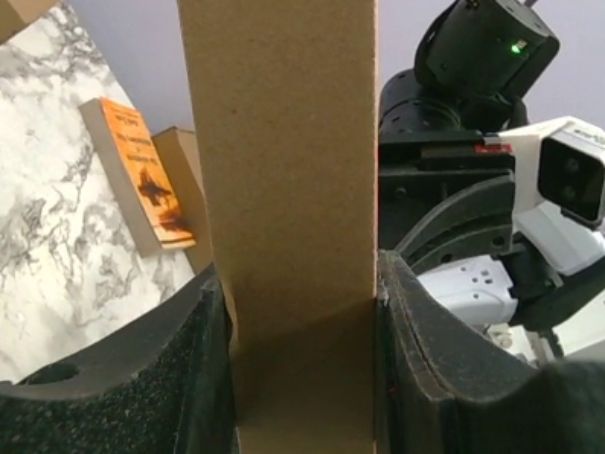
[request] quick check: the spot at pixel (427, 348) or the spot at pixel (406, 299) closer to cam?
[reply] The spot at pixel (427, 348).
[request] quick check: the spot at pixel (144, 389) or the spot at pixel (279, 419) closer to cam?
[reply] The spot at pixel (144, 389).
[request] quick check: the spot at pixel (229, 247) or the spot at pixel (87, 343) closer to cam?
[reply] The spot at pixel (229, 247).
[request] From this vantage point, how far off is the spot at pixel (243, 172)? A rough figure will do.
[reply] 4 in.
